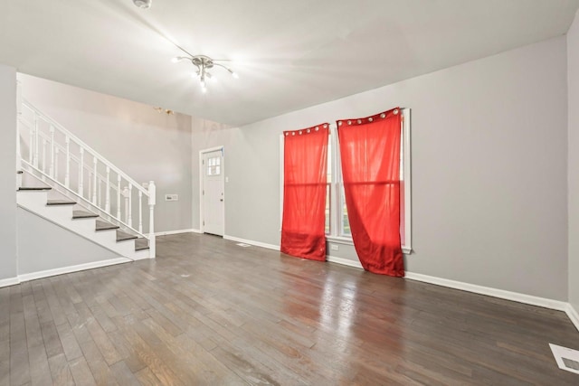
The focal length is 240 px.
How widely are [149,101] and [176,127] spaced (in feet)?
8.94

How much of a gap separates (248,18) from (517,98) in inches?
108

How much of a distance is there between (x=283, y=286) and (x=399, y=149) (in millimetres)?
2270

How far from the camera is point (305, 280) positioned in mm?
3012

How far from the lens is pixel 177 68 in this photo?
279cm

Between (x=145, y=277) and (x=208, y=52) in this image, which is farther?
(x=145, y=277)

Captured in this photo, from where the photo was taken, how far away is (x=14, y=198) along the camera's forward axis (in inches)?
111

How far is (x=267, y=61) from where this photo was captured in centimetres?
265

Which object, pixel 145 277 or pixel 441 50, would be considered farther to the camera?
pixel 145 277

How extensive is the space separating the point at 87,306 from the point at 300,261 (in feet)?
8.65

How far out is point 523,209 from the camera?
238 centimetres

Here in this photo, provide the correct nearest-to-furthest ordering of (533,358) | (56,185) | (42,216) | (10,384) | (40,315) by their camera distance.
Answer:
(10,384) < (533,358) < (40,315) < (42,216) < (56,185)

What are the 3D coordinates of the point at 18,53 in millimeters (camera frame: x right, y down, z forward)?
(-2873, -1477, 2516)

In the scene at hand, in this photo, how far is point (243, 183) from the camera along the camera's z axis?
5.19 meters

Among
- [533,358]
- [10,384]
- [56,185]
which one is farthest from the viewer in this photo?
[56,185]

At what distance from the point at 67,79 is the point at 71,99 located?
2.28 meters

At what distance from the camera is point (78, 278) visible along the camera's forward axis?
3.03 m

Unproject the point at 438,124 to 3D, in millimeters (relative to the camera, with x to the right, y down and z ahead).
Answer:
(1797, -830, 2865)

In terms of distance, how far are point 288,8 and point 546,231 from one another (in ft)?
10.2

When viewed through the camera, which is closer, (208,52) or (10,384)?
(10,384)

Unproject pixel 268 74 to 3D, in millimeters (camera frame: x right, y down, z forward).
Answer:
(-265, -1476, 2955)

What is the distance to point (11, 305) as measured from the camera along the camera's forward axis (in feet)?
7.52

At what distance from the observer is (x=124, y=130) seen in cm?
539
